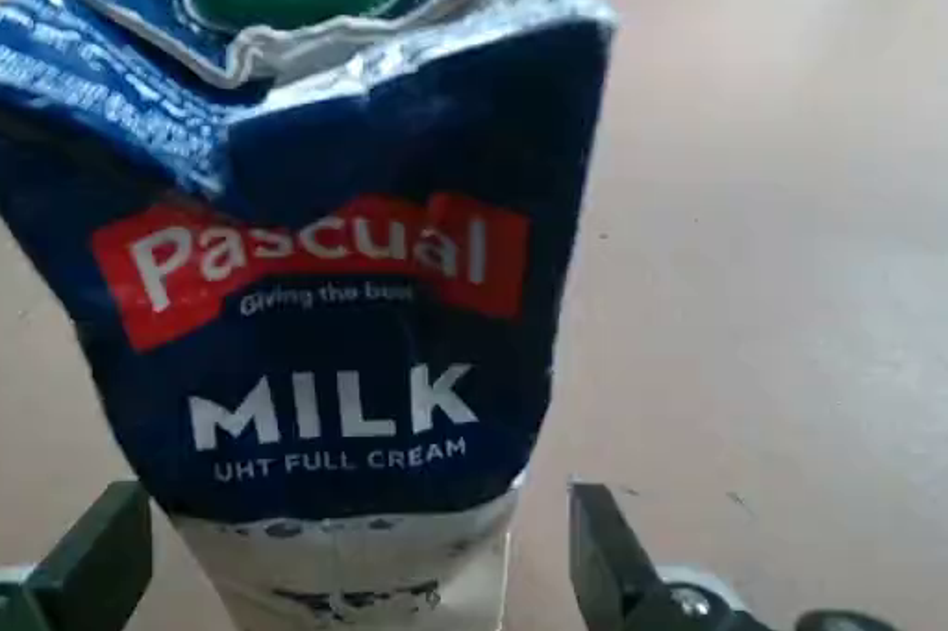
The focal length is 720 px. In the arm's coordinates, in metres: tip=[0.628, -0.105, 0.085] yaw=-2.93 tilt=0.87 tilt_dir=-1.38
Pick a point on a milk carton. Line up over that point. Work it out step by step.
Milk carton: pixel (321, 274)
Where the gripper would land: (366, 490)
Gap right in the image ≈ -0.004 m
Gap up in the image ≈ -0.005 m, ignoring height (the point only appears above the landing spot because of the viewpoint)
Image right, in the arm's axes = (cos(yaw), sin(yaw)) = (cos(-2.93), sin(-2.93)) = (-0.978, -0.210)
Image up, in the arm's axes = (-sin(yaw), cos(yaw)) = (0.210, -0.978)
Move = gap right × image right + gap up × image up = -0.004 × (-0.978, -0.210) + (-0.005) × (0.210, -0.978) = (0.003, 0.006) m
Target = tip + move = (0.628, -0.105) + (0.003, 0.006) = (0.631, -0.099) m
Distance to move = √(0.003² + 0.006²) = 0.007 m
Already lined up (within 0.02 m)? 0.007 < 0.02, so yes
